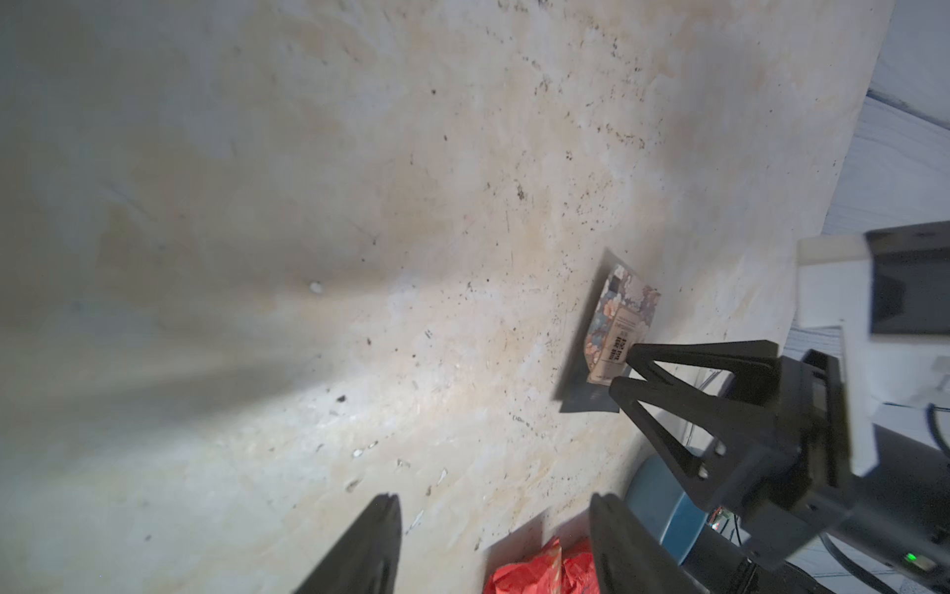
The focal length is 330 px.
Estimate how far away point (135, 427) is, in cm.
8.9
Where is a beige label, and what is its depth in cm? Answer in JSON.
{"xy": [625, 332], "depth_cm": 21.5}
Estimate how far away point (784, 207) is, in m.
0.354
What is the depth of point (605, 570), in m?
0.064
